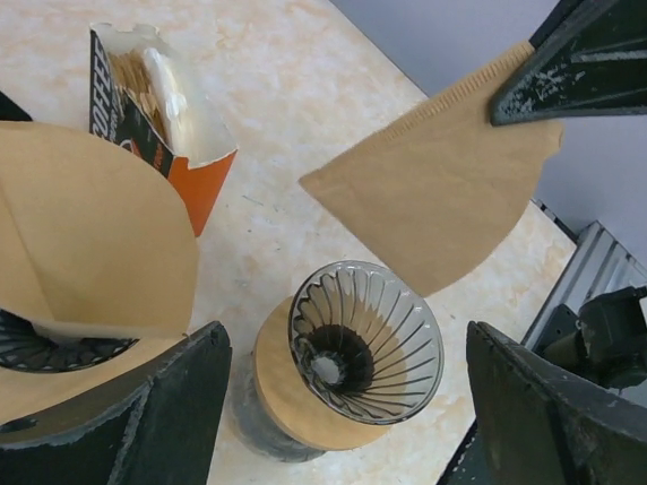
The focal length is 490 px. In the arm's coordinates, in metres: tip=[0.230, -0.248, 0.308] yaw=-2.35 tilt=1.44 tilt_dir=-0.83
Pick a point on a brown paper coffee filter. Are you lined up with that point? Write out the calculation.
Brown paper coffee filter: at (428, 189)
Going straight down, the gripper lands at: (208, 482)
Error right in the picture ≈ 0.049 m
Error up in the picture ≈ 0.094 m
Picture right, in the arm's axes = (cos(yaw), sin(yaw)) = (cos(-2.35), sin(-2.35)) = (-0.703, -0.711)
Picture up, in the arm's axes = (-sin(yaw), cos(yaw)) = (0.711, -0.703)
Move = error right × picture right + error up × picture up = 0.049 × (-0.703, -0.711) + 0.094 × (0.711, -0.703) = (0.032, -0.101) m
New position = tip + move = (0.230, -0.248) + (0.032, -0.101) = (0.262, -0.349) m
Distance to move = √(0.032² + (-0.101)²) = 0.106 m
Lined up (within 0.02 m)? 0.106 ≥ 0.02, so no
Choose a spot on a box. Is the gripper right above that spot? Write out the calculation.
Box: at (193, 164)
Going straight down, the gripper lands at: (208, 482)
Error right in the picture ≈ -0.060 m
Error up in the picture ≈ 0.198 m
Picture right, in the arm's axes = (cos(yaw), sin(yaw)) = (cos(-2.35), sin(-2.35)) = (-0.703, -0.711)
Picture up, in the arm's axes = (-sin(yaw), cos(yaw)) = (0.711, -0.703)
Move = error right × picture right + error up × picture up = -0.060 × (-0.703, -0.711) + 0.198 × (0.711, -0.703) = (0.183, -0.097) m
New position = tip + move = (0.230, -0.248) + (0.183, -0.097) = (0.413, -0.345) m
Distance to move = √(0.183² + (-0.097)²) = 0.207 m
Lined up (within 0.02 m)? 0.207 ≥ 0.02, so no
